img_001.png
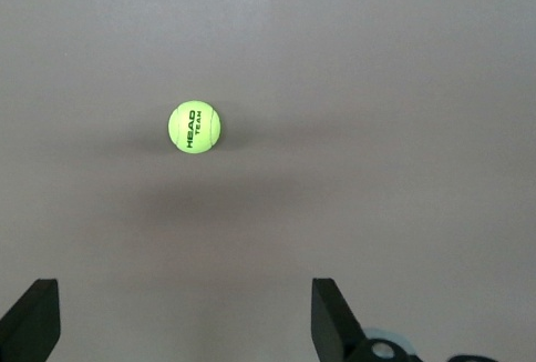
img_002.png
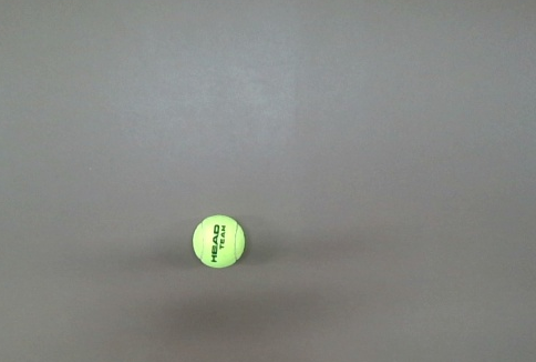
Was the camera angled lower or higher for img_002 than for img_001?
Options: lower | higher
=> higher
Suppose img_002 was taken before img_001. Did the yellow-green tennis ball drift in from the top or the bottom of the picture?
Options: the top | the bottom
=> the bottom
